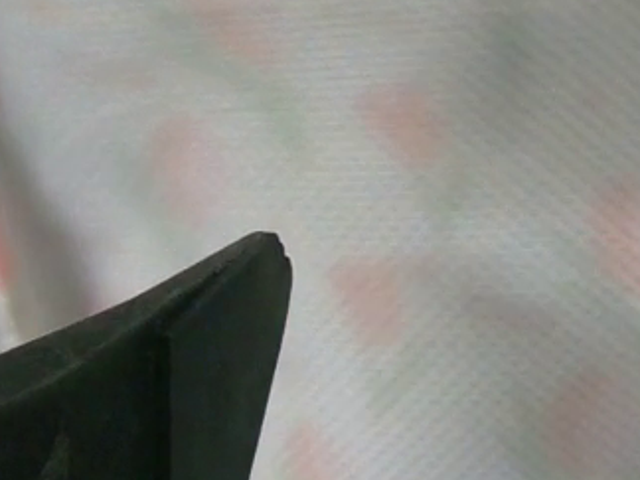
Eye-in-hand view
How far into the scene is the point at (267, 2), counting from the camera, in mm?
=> 204 mm
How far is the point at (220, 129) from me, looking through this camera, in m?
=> 0.219 m
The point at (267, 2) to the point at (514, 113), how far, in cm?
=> 6.3 cm
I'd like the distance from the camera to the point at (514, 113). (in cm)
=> 19.2 cm
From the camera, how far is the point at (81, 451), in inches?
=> 3.6 in
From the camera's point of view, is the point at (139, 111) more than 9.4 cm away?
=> yes
